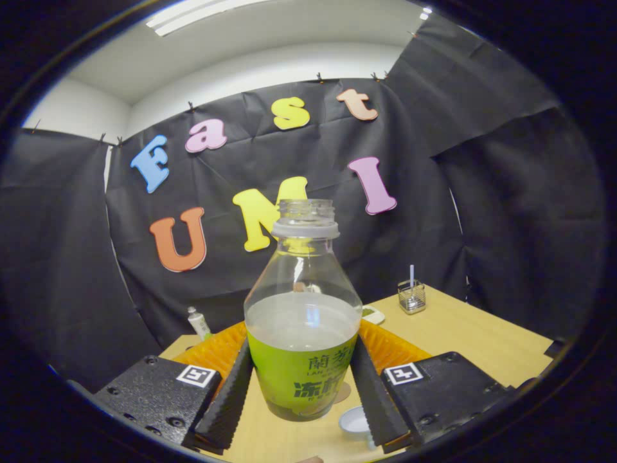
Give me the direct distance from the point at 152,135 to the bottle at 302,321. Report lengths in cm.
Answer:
137.1 cm
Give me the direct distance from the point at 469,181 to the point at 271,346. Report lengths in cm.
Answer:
109.3 cm
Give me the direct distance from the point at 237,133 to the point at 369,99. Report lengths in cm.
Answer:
79.6 cm
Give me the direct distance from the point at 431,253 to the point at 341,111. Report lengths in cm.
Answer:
96.4 cm
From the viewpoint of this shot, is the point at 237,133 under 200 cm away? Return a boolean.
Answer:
True
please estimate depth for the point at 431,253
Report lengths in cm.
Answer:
88.5 cm
